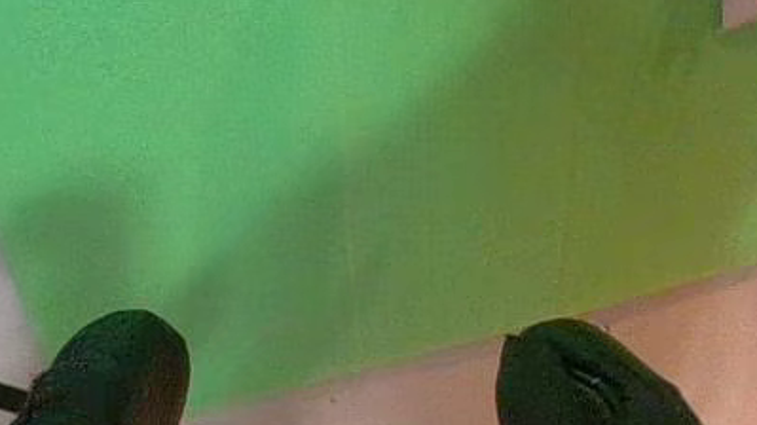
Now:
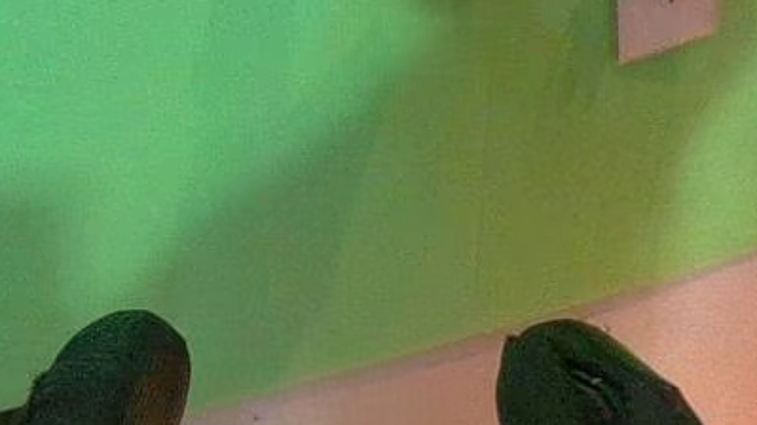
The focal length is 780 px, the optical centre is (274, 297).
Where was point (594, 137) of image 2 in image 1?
[693, 111]
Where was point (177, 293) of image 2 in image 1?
[256, 274]
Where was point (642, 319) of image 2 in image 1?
[740, 304]
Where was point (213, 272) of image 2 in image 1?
[292, 253]
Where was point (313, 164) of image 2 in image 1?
[395, 142]
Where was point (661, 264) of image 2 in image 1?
out of view
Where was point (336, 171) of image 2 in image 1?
[419, 149]
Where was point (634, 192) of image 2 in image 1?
[735, 169]
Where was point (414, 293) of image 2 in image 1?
[497, 275]
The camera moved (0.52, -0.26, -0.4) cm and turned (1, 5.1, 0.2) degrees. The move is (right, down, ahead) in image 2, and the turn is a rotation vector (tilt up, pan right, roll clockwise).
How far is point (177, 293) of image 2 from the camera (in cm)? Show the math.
Same point in image 1: (256, 274)
Lens distortion: small
With the camera's turn undone = (256, 274) rotated by (-1, -5.1, -0.2) degrees = (186, 288)
Disparity in x = 186 − 177 = 9 px, too small to triangulate
Depth ≈ 38.6 cm
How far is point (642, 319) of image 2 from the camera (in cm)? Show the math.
Same point in image 1: (740, 304)
Lens distortion: small
With the camera's turn undone = (740, 304) rotated by (-1, -5.1, -0.2) degrees = (650, 316)
Disparity in x = 650 − 642 = 8 px, too small to triangulate
Depth ≈ 53.3 cm
